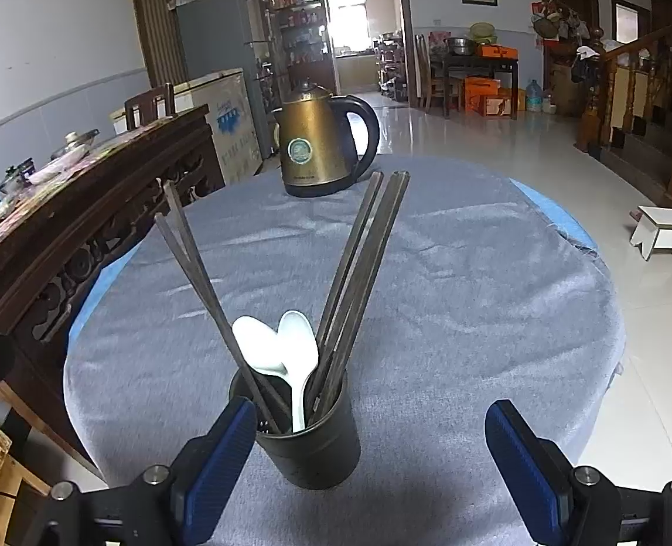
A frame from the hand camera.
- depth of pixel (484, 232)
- roughly 50.5 cm
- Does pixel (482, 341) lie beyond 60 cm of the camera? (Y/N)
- N
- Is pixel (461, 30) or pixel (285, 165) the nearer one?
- pixel (285, 165)
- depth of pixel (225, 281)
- roughly 50.3 cm
